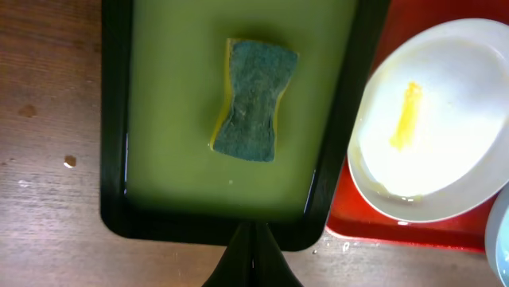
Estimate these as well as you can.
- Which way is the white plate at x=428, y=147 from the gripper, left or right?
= right
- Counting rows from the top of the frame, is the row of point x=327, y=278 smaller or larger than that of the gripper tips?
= larger
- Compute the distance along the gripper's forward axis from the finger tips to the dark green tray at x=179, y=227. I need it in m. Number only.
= 0.107
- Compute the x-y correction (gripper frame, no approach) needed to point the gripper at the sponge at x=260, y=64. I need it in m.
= right: 0.004 / up: 0.040
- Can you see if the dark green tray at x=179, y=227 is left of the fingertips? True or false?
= true
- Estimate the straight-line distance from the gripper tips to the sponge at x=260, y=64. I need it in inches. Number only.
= 5.2
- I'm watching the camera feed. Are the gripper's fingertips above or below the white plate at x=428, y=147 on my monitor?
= below
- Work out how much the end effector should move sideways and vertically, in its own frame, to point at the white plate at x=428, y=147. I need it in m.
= right: 0.173 / down: 0.044
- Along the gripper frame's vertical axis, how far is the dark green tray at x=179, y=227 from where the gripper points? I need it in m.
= down: 0.100
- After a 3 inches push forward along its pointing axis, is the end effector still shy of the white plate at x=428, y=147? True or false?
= true
